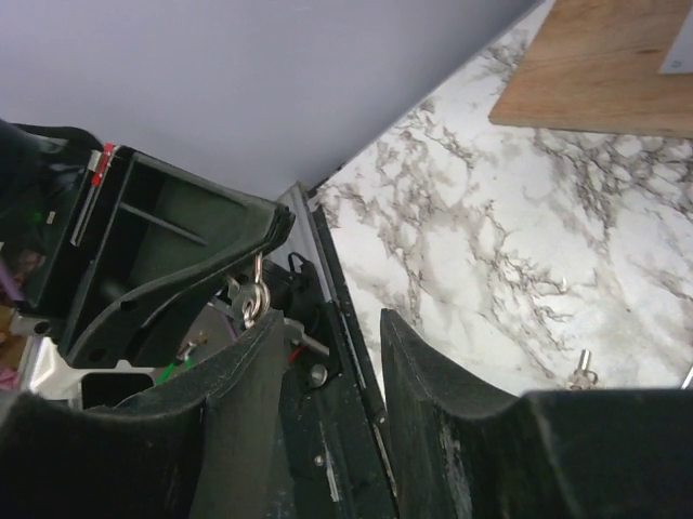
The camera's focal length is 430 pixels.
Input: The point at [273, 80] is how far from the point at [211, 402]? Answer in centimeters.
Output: 64.7
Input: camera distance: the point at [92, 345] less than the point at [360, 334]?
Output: Yes
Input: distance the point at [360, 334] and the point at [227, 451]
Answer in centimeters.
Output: 47.8
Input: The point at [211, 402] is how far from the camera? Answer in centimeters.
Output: 7.2
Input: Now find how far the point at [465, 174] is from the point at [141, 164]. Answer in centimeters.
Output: 44.5
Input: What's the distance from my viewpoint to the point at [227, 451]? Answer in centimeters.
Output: 7.7
